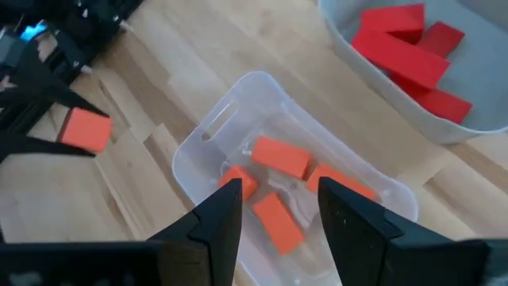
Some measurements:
Operator: Needed: the hand-frame displacement taking the fingertips to the red block at x=398, y=20. A rough figure will do. Use a full sentence.
Robot: The three-part move needed to put the fingertips on the red block at x=398, y=20 is 5 inches right, 3 inches up and 8 inches forward.
